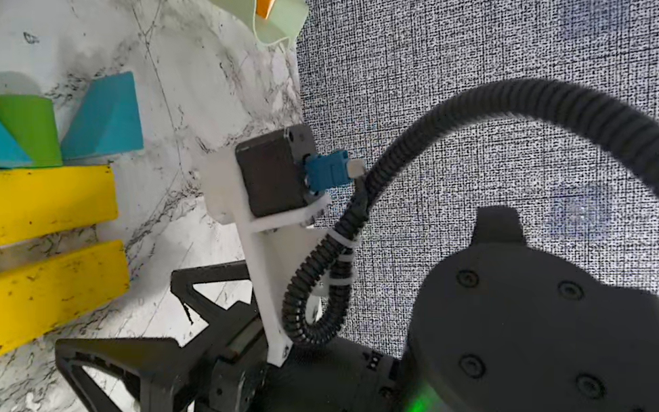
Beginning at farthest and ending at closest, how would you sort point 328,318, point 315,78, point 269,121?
point 315,78, point 269,121, point 328,318

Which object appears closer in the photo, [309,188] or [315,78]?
[309,188]

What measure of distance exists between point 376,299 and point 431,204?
0.15 metres

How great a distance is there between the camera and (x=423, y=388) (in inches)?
4.74

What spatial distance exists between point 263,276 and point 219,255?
0.700ft

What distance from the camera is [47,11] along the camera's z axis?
213 millimetres

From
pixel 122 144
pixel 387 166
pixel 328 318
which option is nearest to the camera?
pixel 387 166

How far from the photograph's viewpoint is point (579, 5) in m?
0.60

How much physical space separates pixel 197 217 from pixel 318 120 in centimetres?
36.1

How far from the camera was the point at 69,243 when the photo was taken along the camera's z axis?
0.22m

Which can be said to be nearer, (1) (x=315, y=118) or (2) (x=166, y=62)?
(2) (x=166, y=62)

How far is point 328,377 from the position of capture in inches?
7.10

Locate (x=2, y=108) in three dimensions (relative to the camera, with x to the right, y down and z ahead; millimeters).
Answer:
(-137, -39, 171)

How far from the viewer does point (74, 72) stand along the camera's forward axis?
0.752 feet

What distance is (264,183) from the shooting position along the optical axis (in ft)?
0.55

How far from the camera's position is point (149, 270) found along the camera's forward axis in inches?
11.11

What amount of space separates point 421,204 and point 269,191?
0.52 meters

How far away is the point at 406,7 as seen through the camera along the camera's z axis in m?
0.63

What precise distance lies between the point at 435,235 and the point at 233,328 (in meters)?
0.52

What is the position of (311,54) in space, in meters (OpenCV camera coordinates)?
(-0.031, -0.197, 0.663)

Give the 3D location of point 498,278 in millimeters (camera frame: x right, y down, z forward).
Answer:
(40, 17, 122)

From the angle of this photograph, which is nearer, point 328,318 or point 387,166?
point 387,166

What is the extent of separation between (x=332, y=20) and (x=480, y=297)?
1.940 feet
